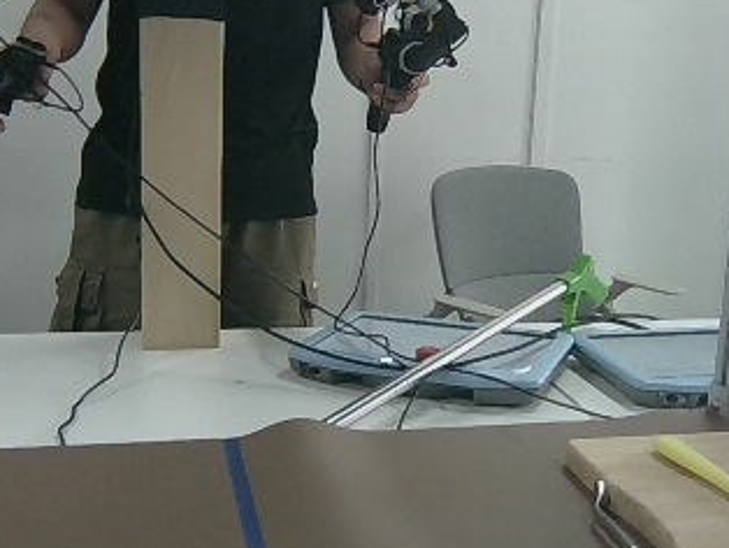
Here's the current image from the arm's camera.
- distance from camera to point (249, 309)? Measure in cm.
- 159.8 cm
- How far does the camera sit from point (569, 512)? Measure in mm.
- 705 mm
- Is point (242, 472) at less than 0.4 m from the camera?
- no
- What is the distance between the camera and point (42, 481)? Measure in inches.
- 30.0 in
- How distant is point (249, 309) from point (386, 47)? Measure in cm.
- 46.6 cm
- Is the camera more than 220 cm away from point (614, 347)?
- no
